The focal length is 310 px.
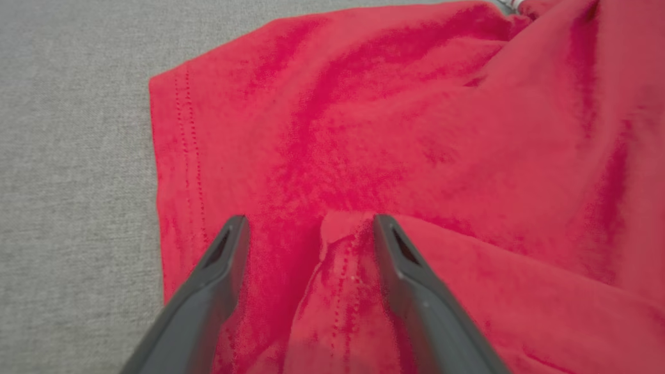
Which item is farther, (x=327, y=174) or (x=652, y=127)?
(x=652, y=127)

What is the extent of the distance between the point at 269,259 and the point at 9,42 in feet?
0.661

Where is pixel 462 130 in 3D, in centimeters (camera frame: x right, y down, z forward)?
(5.6, -2.4, 14.0)

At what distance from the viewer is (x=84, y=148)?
0.423 ft

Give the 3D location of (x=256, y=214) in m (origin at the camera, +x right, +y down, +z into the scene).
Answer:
(-0.028, 0.010, 0.115)

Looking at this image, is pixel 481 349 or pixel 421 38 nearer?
pixel 481 349

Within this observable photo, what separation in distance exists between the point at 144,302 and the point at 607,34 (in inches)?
11.04

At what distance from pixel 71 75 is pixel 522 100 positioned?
0.730ft

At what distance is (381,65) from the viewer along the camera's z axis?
0.163 meters

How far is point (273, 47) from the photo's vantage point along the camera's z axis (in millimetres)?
153

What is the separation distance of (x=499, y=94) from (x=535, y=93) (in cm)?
2.5

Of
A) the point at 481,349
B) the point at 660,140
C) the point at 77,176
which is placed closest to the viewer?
the point at 481,349

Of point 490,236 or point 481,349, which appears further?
point 490,236

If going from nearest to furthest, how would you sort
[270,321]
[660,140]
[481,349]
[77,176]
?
[481,349], [270,321], [77,176], [660,140]

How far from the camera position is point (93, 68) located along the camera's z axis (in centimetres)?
15.7

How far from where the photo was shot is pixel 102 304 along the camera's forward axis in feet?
0.320

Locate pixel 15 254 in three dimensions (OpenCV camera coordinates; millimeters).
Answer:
(-113, 24, 102)

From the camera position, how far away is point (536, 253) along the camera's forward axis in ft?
0.404

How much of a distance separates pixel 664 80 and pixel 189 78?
250mm

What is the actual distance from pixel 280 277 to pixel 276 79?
0.091 metres

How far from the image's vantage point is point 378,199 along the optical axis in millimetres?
125

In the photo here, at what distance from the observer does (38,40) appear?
167mm

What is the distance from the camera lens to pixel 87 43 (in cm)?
16.9
